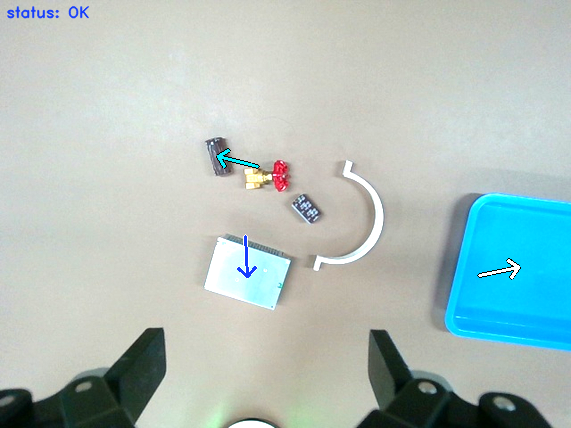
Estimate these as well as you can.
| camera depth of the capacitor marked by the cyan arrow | 58 centimeters. |
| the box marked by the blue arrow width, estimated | 13 centimeters. |
